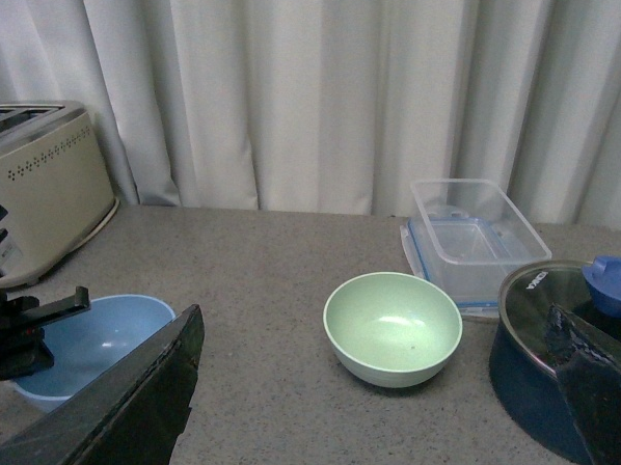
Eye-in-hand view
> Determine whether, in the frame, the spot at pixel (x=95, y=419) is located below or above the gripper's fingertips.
In the frame, the spot at pixel (x=95, y=419) is below the gripper's fingertips.
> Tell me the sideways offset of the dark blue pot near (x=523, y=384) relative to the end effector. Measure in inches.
5.9 in right, roughly.
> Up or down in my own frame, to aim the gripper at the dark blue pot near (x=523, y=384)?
Move down.
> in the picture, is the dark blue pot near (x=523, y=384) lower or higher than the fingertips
In the picture, the dark blue pot near (x=523, y=384) appears lower than the fingertips.
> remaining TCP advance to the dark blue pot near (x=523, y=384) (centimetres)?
I'd say 15.0 cm.
